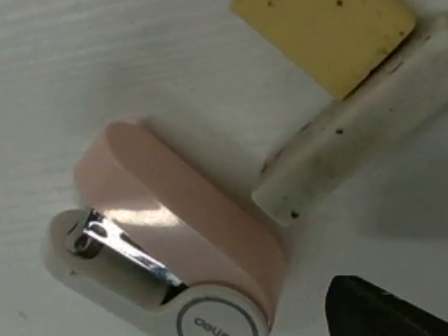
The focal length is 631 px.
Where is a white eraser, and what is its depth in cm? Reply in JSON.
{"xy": [367, 117], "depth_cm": 12.8}
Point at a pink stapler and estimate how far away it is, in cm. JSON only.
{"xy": [168, 255], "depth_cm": 15.4}
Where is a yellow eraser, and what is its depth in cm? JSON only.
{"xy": [322, 5], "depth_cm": 12.7}
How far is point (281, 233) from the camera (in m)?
0.166
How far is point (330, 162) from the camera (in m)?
0.135
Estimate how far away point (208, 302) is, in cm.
15.3
